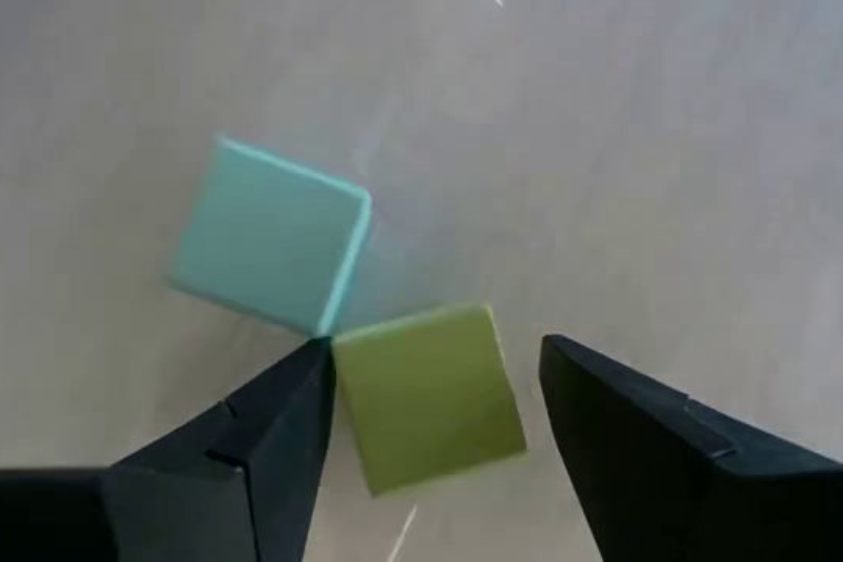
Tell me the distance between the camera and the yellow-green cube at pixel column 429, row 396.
The estimated depth of the yellow-green cube at pixel column 429, row 396 from the camera is 9.9 centimeters.

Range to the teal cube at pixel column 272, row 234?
In camera coordinates, the teal cube at pixel column 272, row 234 has a depth of 9.7 centimeters.

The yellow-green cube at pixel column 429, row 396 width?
The real width of the yellow-green cube at pixel column 429, row 396 is roughly 3.2 centimeters.

